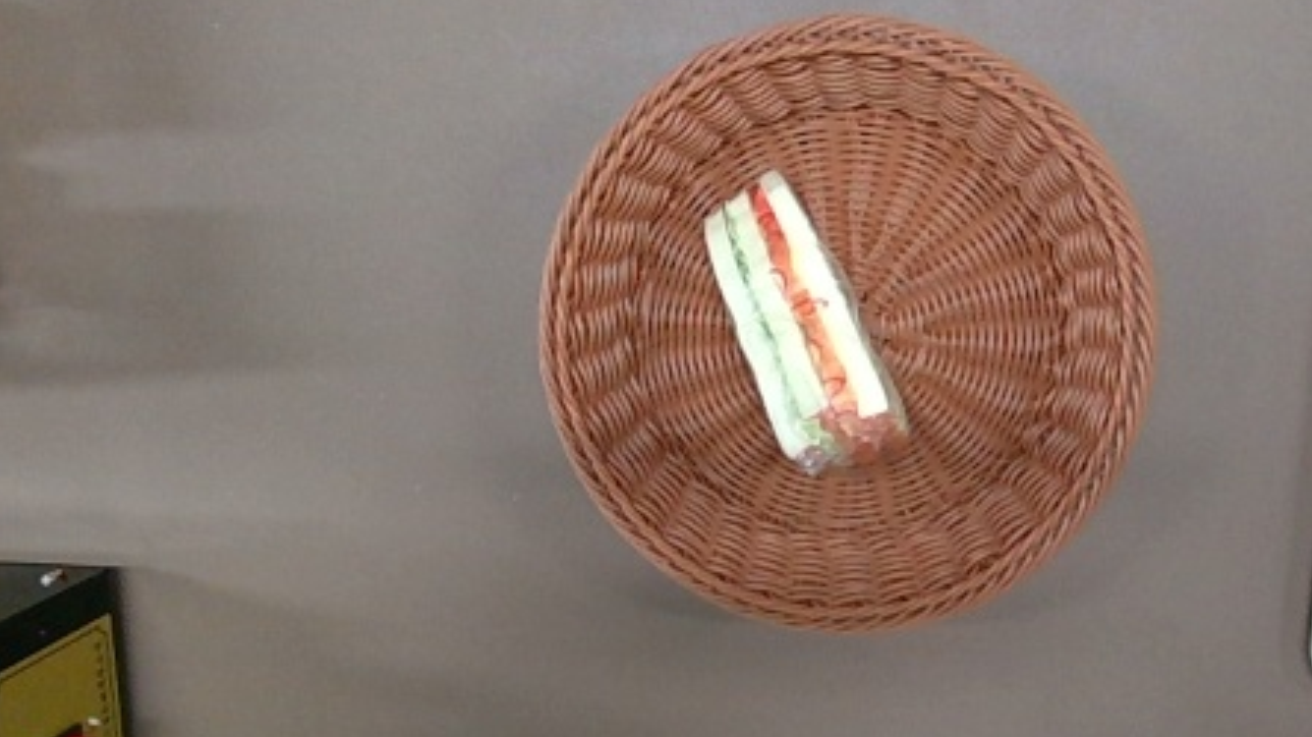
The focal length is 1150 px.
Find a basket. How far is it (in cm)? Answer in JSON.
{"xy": [977, 216], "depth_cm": 57.1}
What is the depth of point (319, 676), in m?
0.643
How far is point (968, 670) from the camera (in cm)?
63.6
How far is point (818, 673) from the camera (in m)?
0.638
